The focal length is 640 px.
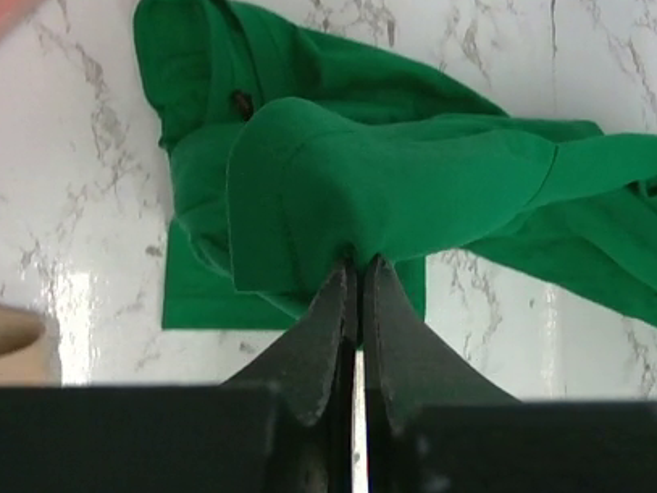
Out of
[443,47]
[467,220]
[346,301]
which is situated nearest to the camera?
[346,301]

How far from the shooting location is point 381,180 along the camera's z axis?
0.184 meters

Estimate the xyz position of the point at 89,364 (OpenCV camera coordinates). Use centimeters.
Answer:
(-14.3, 7.0, 39.6)

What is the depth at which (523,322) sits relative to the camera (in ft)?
1.528

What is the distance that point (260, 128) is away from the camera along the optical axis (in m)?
0.189

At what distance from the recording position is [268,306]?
1.366 feet

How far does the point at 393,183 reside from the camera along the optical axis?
189mm

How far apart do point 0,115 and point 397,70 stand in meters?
0.243

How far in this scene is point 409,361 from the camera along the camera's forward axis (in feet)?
0.289

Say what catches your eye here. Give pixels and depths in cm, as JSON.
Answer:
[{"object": "cloth", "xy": [393, 185], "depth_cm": 18.8}]

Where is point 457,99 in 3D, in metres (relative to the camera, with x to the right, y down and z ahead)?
(0.086, -0.098, 0.410)

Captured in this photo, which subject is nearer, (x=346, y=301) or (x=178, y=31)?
(x=346, y=301)

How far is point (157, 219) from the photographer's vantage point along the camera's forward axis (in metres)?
0.405

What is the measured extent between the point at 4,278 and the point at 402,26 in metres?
0.306

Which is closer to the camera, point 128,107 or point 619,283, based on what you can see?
point 128,107

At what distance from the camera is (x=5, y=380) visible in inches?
14.03

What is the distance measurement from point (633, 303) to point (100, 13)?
42.6 cm

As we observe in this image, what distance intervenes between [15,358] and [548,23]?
42.8 cm
